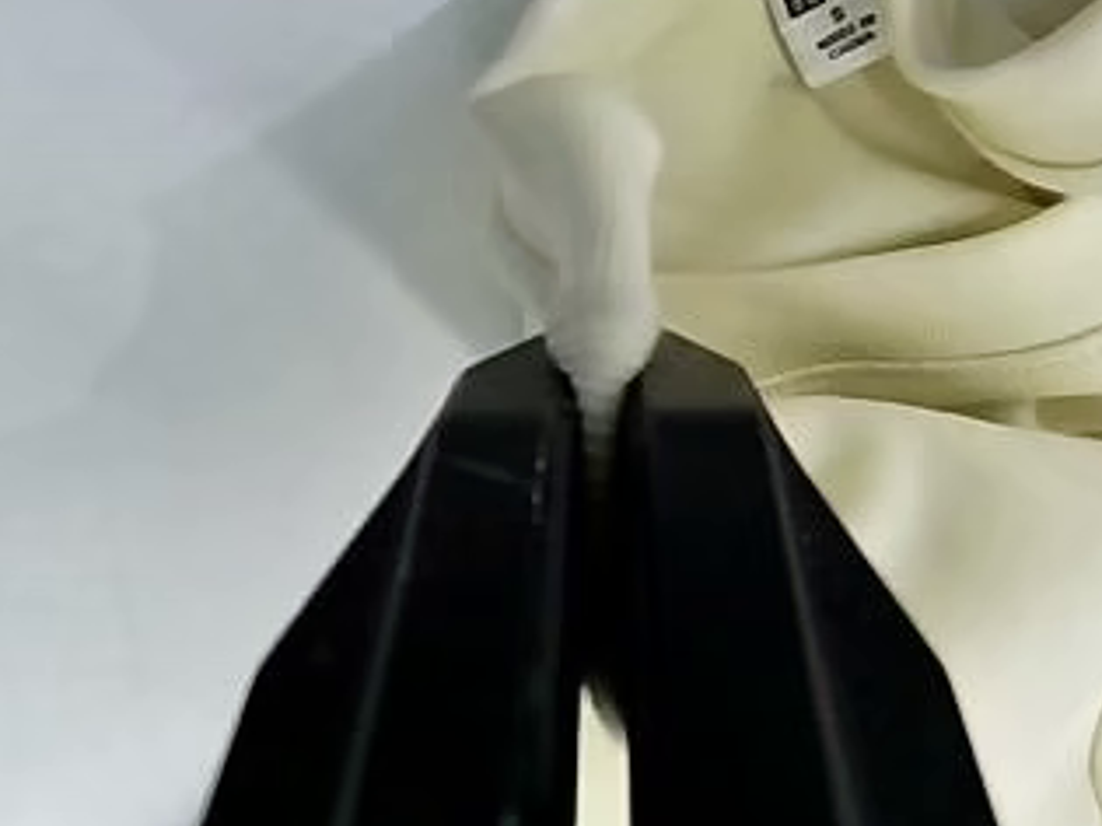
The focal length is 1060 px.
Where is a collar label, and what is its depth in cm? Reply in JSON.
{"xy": [827, 12], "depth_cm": 13.4}
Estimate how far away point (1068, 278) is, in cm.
13.6
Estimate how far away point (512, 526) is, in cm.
6.7
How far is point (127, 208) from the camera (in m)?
0.109
